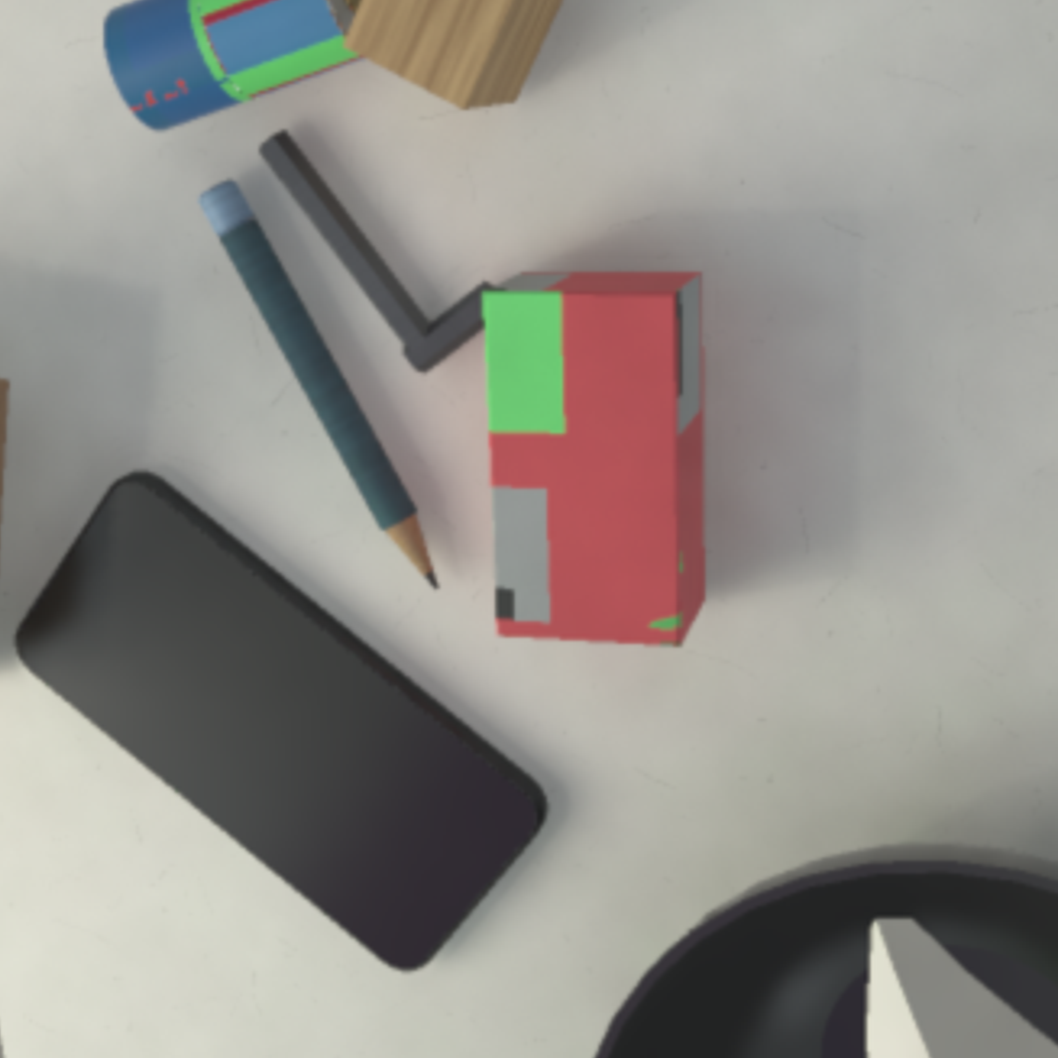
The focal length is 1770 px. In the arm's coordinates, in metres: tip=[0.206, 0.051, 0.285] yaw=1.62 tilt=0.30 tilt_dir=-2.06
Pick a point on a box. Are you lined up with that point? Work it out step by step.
Box: at (596, 454)
Where the gripper would land: (825, 337)
Gap right in the picture ≈ -0.051 m
Gap up in the picture ≈ -0.023 m
Picture right, in the arm's axes = (cos(yaw), sin(yaw)) = (cos(1.62), sin(1.62)) = (-0.049, 0.999)
Picture up, in the arm's axes = (-sin(yaw), cos(yaw)) = (-0.999, -0.049)
Move = gap right × picture right + gap up × picture up = -0.051 × (-0.049, 0.999) + (-0.023) × (-0.999, -0.049) = (0.025, -0.050) m
New position = tip + move = (0.206, 0.051) + (0.025, -0.050) = (0.231, 0.001) m
Distance to move = √(0.025² + (-0.050)²) = 0.056 m
Lined up (within 0.02 m)? 0.056 ≥ 0.02, so no
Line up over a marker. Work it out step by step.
Marker: at (315, 370)
Where the gripper would land: (825, 337)
Gap right in the picture ≈ -0.134 m
Gap up in the picture ≈ -0.008 m
Picture right, in the arm's axes = (cos(yaw), sin(yaw)) = (cos(1.62), sin(1.62)) = (-0.049, 0.999)
Picture up, in the arm's axes = (-sin(yaw), cos(yaw)) = (-0.999, -0.049)
Move = gap right × picture right + gap up × picture up = -0.134 × (-0.049, 0.999) + (-0.008) × (-0.999, -0.049) = (0.015, -0.133) m
New position = tip + move = (0.206, 0.051) + (0.015, -0.133) = (0.221, -0.082) m
Distance to move = √(0.015² + (-0.133)²) = 0.134 m
Lined up already (within 0.02 m)? 0.134 ≥ 0.02, so no
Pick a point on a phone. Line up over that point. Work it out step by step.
Phone: at (279, 723)
Where the gripper would land: (825, 337)
Gap right in the picture ≈ -0.152 m
Gap up in the picture ≈ -0.111 m
Picture right, in the arm's axes = (cos(yaw), sin(yaw)) = (cos(1.62), sin(1.62)) = (-0.049, 0.999)
Picture up, in the arm's axes = (-sin(yaw), cos(yaw)) = (-0.999, -0.049)
Move = gap right × picture right + gap up × picture up = -0.152 × (-0.049, 0.999) + (-0.111) × (-0.999, -0.049) = (0.118, -0.146) m
New position = tip + move = (0.206, 0.051) + (0.118, -0.146) = (0.324, -0.095) m
Distance to move = √(0.118² + (-0.146)²) = 0.188 m
Lined up already (within 0.02 m)? 0.188 ≥ 0.02, so no
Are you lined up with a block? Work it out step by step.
Block: at (461, 4)
Where the gripper would land: (825, 337)
Gap right in the picture ≈ -0.078 m
Gap up in the picture ≈ 0.083 m
Picture right, in the arm's axes = (cos(yaw), sin(yaw)) = (cos(1.62), sin(1.62)) = (-0.049, 0.999)
Picture up, in the arm's axes = (-sin(yaw), cos(yaw)) = (-0.999, -0.049)
Move = gap right × picture right + gap up × picture up = -0.078 × (-0.049, 0.999) + 0.083 × (-0.999, -0.049) = (-0.079, -0.082) m
New position = tip + move = (0.206, 0.051) + (-0.079, -0.082) = (0.127, -0.031) m
Distance to move = √((-0.079)² + (-0.082)²) = 0.114 m
Lined up (within 0.02 m)? 0.114 ≥ 0.02, so no
